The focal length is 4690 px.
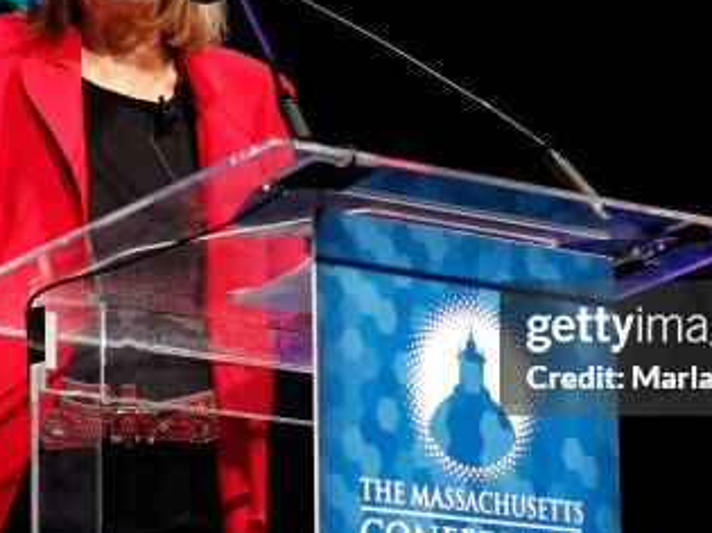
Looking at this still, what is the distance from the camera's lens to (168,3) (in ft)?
19.4

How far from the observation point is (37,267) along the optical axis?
4.69 m

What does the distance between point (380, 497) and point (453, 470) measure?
133 mm

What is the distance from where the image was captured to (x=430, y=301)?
4329 mm

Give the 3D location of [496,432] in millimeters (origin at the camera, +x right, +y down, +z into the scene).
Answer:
(130, 155, 4365)

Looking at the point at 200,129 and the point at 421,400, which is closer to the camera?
the point at 421,400

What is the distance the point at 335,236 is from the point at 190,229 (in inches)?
12.2

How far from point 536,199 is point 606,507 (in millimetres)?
316

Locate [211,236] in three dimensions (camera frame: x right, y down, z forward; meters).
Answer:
(-0.14, -0.03, 4.53)

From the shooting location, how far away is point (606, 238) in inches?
186

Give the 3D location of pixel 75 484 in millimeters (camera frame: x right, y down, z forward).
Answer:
(-274, 213, 4580)

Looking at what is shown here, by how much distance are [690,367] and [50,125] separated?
4352 millimetres

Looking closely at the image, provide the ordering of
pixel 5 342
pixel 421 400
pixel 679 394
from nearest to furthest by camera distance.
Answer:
pixel 421 400 → pixel 5 342 → pixel 679 394

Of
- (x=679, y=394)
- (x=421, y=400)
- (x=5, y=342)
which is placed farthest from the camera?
(x=679, y=394)

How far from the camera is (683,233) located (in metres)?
4.77

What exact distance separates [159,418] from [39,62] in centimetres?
101

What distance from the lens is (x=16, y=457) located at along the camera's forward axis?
5148 millimetres

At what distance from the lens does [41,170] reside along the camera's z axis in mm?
5435

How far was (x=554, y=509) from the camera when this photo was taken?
444cm

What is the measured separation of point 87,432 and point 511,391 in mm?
450

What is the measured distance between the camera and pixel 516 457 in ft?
14.4

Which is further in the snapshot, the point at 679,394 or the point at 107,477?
the point at 679,394

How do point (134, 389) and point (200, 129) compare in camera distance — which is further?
point (200, 129)
